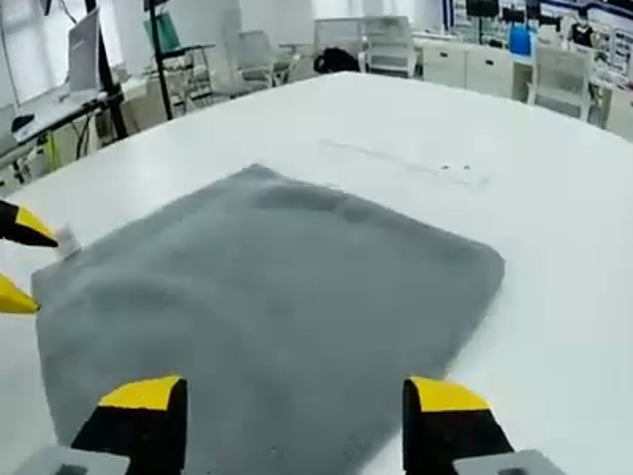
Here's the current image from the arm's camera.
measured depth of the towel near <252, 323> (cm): 25
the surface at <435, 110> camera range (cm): 68
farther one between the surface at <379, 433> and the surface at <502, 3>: surface at <502, 3>
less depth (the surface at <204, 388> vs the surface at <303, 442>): surface at <303, 442>
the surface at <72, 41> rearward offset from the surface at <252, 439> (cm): 54
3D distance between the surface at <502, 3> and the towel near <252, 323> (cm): 653
